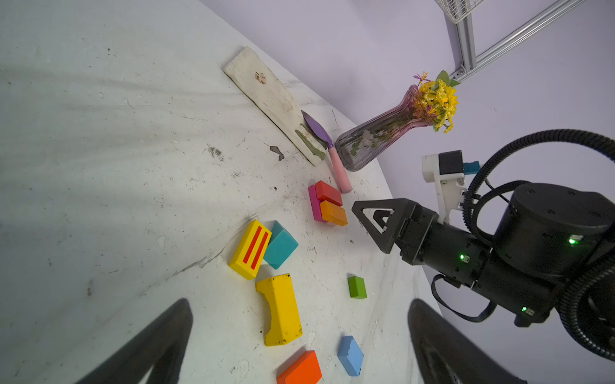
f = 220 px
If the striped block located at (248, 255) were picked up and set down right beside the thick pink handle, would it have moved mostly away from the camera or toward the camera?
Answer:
away from the camera
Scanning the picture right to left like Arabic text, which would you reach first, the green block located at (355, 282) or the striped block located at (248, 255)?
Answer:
the green block
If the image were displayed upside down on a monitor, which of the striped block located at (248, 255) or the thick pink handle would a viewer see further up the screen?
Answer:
the striped block
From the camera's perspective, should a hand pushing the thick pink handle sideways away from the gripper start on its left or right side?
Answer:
left
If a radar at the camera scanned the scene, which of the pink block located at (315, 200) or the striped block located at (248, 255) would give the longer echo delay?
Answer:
the pink block
